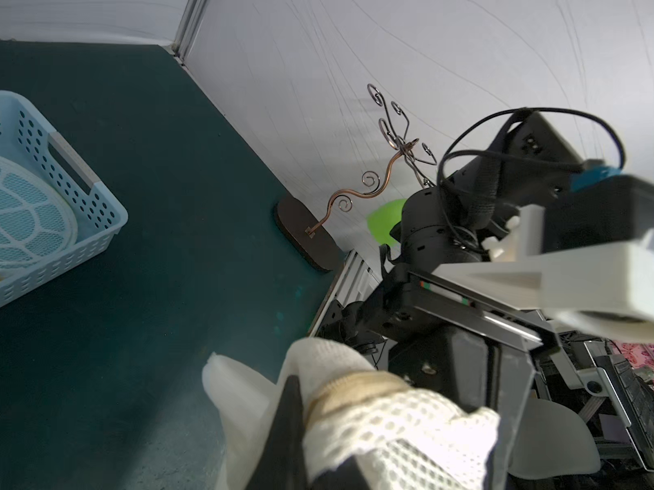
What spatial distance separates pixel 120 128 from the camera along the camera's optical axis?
0.482 metres

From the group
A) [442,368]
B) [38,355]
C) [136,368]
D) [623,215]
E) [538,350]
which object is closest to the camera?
[623,215]

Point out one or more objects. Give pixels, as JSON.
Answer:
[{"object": "bag", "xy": [387, 420]}]

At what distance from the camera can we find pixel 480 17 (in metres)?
0.508

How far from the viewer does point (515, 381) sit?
0.149 meters

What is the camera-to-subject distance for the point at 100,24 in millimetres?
522

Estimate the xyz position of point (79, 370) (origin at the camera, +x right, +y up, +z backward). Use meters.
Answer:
(-0.296, -0.141, -0.312)

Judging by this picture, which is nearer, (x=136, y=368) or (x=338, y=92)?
(x=136, y=368)

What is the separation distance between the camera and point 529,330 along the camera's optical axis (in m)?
0.169

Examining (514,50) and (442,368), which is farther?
(514,50)

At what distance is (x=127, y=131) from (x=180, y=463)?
20.47 inches

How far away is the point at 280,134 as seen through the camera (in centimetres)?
74.6

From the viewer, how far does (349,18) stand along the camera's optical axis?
573 mm

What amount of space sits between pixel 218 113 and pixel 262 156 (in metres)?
0.156

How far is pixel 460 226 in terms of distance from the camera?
8.69 inches

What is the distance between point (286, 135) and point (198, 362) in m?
0.565

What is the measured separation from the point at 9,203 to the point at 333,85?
609 millimetres

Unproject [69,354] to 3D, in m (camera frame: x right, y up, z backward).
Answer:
(-0.309, -0.123, -0.311)
